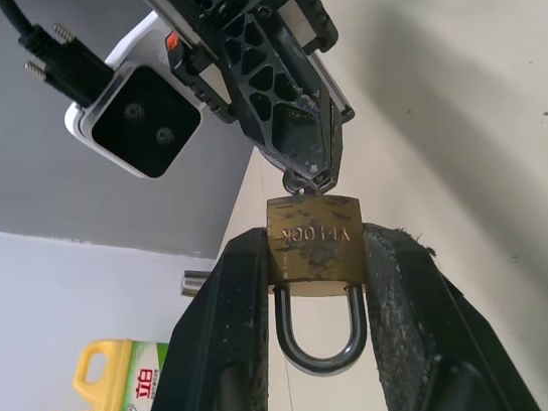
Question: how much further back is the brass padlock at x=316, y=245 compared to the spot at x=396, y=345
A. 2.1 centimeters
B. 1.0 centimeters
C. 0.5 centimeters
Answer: A. 2.1 centimeters

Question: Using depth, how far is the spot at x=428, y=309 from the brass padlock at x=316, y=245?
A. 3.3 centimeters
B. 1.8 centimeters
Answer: A. 3.3 centimeters

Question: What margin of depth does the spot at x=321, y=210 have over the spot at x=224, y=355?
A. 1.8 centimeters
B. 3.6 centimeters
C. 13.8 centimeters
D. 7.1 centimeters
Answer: B. 3.6 centimeters

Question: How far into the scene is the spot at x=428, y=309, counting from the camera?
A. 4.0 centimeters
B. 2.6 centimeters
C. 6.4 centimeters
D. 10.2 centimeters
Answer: C. 6.4 centimeters

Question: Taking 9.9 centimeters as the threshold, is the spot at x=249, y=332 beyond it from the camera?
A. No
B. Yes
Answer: A. No

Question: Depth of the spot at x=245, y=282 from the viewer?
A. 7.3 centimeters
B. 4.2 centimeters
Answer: A. 7.3 centimeters

